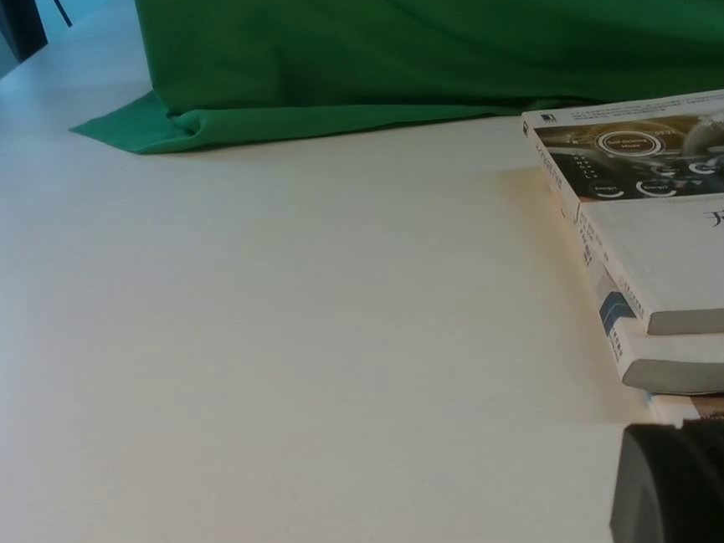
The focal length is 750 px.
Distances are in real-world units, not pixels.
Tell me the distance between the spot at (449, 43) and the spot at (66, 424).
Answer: about 391 millimeters
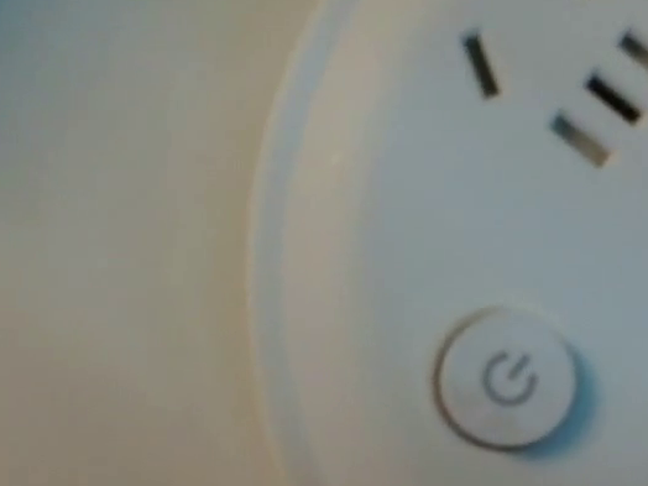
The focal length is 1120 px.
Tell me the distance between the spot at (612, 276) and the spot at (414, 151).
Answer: about 26 millimeters
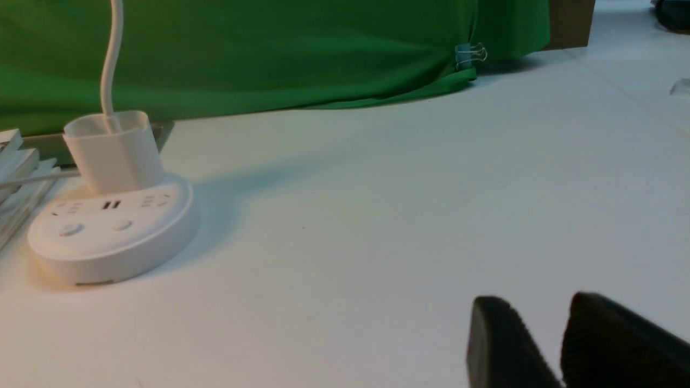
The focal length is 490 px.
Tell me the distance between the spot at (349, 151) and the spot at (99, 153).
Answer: about 240 millimeters
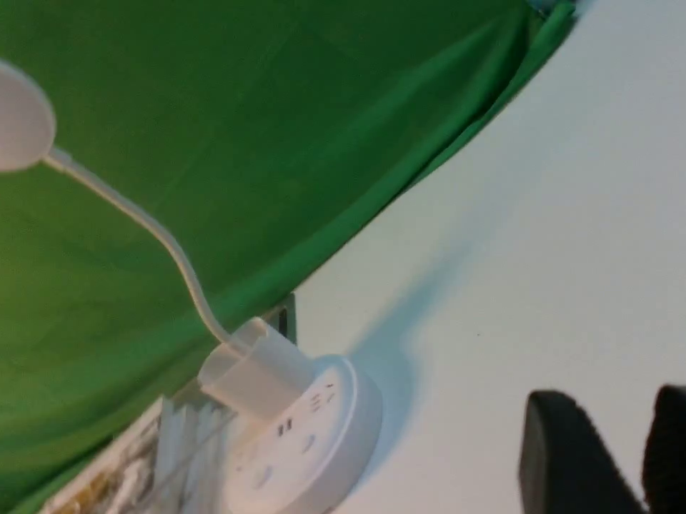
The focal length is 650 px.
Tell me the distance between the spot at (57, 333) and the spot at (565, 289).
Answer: about 546 millimeters
